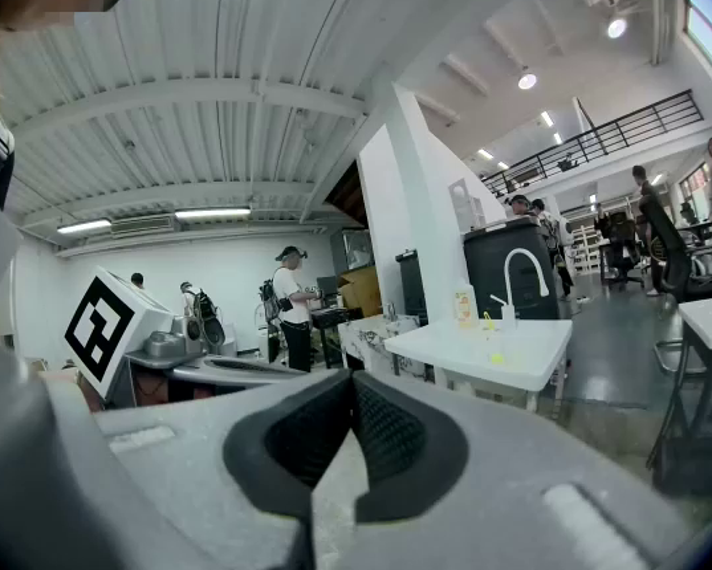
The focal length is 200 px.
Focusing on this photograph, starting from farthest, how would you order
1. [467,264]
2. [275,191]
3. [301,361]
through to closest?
[275,191] > [301,361] > [467,264]

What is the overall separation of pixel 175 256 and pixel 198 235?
650mm

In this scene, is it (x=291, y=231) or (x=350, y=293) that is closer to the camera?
(x=350, y=293)

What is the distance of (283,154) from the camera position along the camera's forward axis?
7.357ft

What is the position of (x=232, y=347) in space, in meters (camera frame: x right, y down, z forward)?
(-2.339, 1.236, 3.389)

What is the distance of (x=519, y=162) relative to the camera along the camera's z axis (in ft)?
14.475

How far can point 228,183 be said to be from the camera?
250.7 centimetres

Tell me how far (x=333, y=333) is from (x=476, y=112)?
627.6 cm

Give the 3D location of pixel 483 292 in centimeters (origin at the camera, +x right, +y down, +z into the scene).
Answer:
(87.8, 5.9, 126.4)

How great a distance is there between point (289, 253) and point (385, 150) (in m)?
1.806

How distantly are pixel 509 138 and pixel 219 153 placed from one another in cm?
714.1

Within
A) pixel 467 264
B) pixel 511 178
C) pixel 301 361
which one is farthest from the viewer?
pixel 511 178

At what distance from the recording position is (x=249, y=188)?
8.734 ft

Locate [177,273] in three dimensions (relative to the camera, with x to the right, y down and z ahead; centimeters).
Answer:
(-349.2, -17.0, 310.3)

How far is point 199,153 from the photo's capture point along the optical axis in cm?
175.7

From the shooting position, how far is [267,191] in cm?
283.6

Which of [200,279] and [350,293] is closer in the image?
[350,293]

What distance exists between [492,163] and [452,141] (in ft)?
7.422

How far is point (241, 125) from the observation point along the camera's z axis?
62.35 inches

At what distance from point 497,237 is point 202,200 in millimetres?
3950

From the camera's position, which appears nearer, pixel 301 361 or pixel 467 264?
pixel 467 264

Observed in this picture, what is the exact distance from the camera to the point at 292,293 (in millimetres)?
2051

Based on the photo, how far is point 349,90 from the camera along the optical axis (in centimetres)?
145.3
